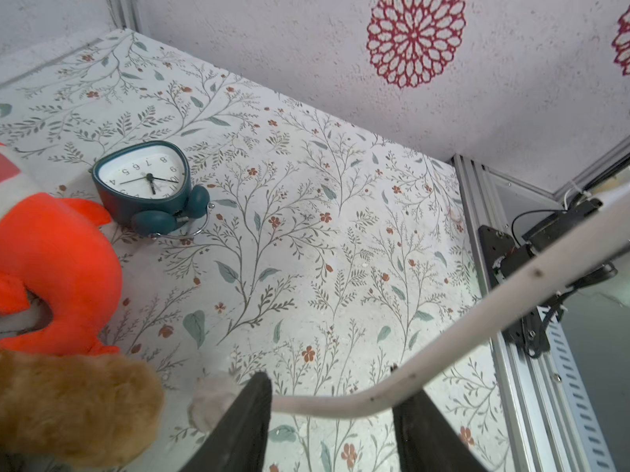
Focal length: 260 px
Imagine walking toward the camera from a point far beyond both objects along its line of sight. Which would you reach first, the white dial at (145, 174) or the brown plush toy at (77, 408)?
the white dial
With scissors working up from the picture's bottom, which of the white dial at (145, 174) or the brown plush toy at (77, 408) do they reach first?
the brown plush toy
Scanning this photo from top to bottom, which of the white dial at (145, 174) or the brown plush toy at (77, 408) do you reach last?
the brown plush toy
